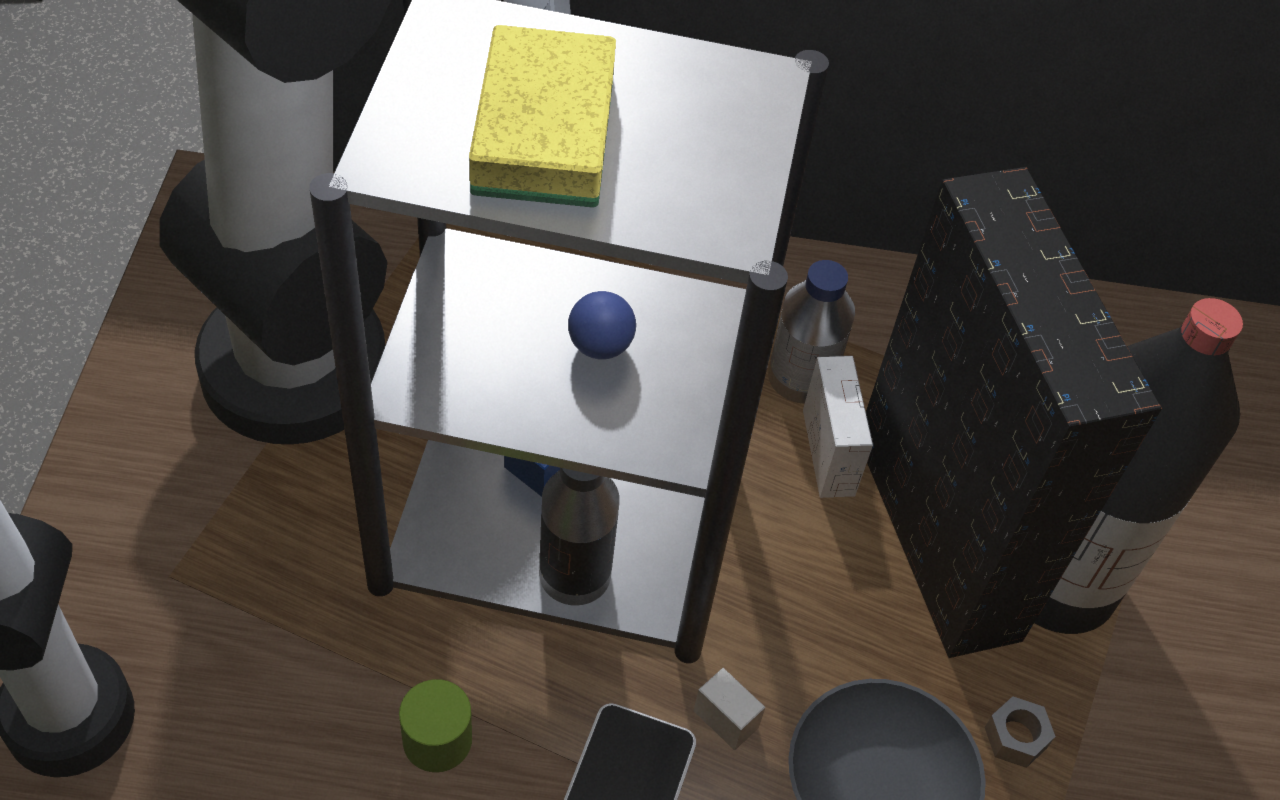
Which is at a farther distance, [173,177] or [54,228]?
[54,228]

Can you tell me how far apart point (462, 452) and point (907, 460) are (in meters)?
0.331

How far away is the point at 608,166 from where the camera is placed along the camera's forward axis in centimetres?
79.2

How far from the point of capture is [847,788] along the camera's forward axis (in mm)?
1030

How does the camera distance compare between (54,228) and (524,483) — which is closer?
(524,483)

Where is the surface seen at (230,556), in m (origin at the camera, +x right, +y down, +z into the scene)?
(-0.294, 0.112, 1.104)

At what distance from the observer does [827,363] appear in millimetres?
1157

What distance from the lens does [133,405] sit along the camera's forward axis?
1.175 metres

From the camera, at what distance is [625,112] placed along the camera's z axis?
2.677 ft

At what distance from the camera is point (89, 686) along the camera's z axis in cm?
97.9

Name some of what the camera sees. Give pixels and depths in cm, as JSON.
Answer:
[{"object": "bottle", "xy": [811, 328], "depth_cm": 115.0}]

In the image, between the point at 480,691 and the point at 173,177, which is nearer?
the point at 480,691

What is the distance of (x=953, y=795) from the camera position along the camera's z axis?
102.4cm

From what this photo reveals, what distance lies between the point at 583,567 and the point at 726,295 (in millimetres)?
210

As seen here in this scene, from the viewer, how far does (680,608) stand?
1.095m

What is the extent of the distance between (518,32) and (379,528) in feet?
1.211

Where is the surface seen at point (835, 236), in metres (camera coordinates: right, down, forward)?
(0.191, -0.160, 1.501)

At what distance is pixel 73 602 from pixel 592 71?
561 millimetres
